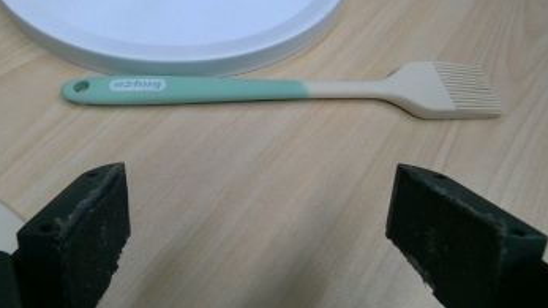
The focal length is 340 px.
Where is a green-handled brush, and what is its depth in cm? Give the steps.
Pixel: (274, 90)
Endpoints: (60, 90), (495, 90)
Size in pixels = 495 - 60 = 435 px
Physical size ≈ 20.6 cm
Depth = focal length · physical size / size in pixels = 340 · 20.6 / 435 = 16.1 cm
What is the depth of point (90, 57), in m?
0.157
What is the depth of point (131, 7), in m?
0.172
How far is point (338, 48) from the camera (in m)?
0.182
